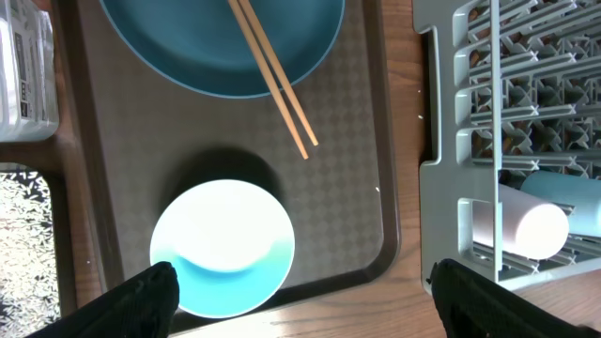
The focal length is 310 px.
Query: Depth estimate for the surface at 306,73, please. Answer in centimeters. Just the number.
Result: 26.9
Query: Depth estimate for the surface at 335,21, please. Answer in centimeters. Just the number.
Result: 27.9
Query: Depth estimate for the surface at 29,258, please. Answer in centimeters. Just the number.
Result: 25.8
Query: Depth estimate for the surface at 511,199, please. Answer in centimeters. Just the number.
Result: 30.8
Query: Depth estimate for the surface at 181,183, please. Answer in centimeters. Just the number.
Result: 29.1
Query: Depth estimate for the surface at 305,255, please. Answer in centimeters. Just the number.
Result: 33.0
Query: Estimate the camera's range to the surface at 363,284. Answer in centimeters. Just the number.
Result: 34.4
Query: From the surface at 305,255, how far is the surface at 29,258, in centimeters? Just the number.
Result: 24.8
